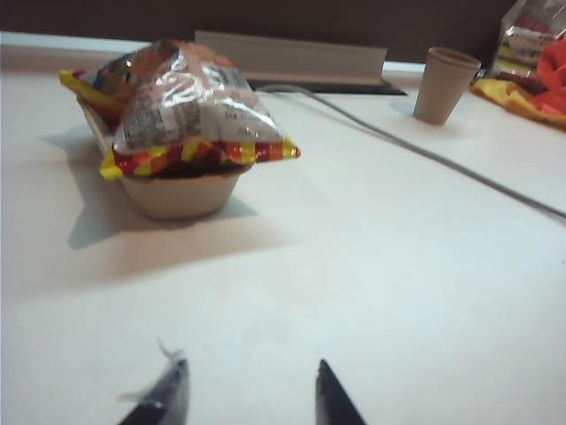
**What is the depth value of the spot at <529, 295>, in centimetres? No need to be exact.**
about 34 centimetres

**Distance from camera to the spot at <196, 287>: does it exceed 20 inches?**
no

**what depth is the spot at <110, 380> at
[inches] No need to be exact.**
about 8 inches

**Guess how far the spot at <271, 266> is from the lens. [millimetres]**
about 303 millimetres

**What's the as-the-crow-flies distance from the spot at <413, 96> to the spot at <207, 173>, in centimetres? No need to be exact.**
about 57 centimetres

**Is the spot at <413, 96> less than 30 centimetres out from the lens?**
no

